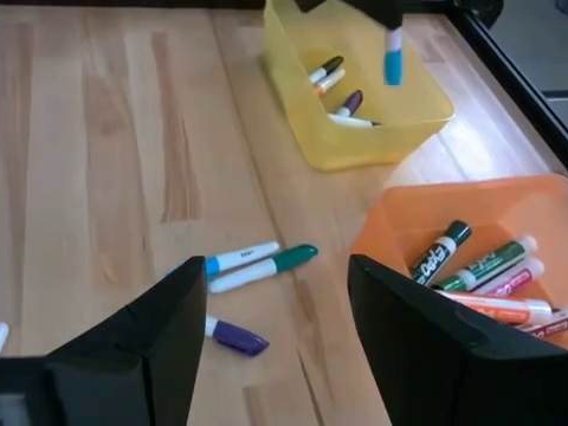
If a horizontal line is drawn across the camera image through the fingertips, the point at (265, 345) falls below it.
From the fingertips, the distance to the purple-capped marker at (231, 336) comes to 16.0 centimetres.
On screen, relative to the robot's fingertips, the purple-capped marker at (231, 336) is lower.
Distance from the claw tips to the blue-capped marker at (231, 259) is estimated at 17.6 centimetres.
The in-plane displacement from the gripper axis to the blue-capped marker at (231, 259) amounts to 2.3 centimetres to the left and 7.7 centimetres down.
